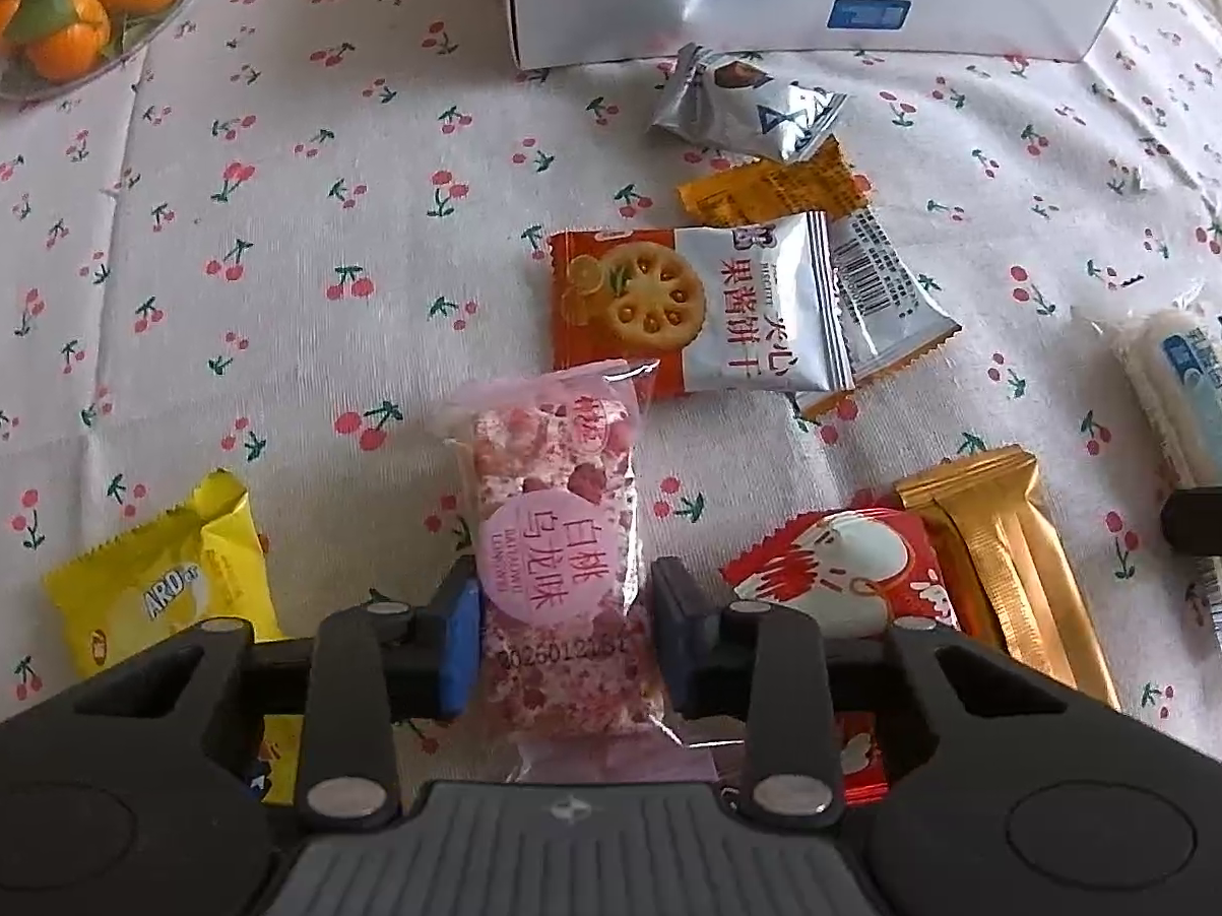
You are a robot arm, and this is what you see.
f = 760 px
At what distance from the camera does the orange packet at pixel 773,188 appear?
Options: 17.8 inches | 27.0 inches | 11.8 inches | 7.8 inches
7.8 inches
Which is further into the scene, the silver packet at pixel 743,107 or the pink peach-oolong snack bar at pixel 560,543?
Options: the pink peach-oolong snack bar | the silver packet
the silver packet
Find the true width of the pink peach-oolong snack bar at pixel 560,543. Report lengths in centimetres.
3.0 centimetres
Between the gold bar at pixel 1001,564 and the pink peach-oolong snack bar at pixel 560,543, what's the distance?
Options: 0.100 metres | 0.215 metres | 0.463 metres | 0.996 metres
0.100 metres
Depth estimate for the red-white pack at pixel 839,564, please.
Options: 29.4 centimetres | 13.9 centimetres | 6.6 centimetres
13.9 centimetres
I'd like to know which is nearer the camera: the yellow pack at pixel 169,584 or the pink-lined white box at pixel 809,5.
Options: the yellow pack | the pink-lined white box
the yellow pack
